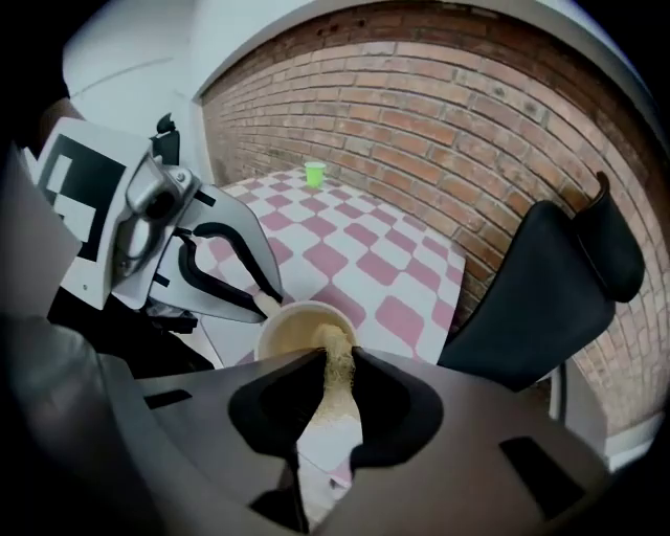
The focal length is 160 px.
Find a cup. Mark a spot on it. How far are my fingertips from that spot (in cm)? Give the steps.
Where the fingertips would meet: at (327, 345), depth ≈ 10.7 cm
Cup: at (297, 327), depth ≈ 13.3 cm
Ahead = object depth - fingertip depth = 13.3 - 10.7 = 2.6 cm
Right of the fingertips ≈ -2.8 cm
Down from the fingertips ≈ -0.3 cm
Distance = √(ahead² + right² + down²) = √(2.6² + (-2.8)² + (-0.3)²) = 3.8 cm
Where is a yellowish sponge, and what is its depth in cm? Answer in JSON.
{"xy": [338, 382], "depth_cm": 9.9}
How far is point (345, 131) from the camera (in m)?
0.481
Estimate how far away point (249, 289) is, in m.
0.251
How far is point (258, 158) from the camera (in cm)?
91.9
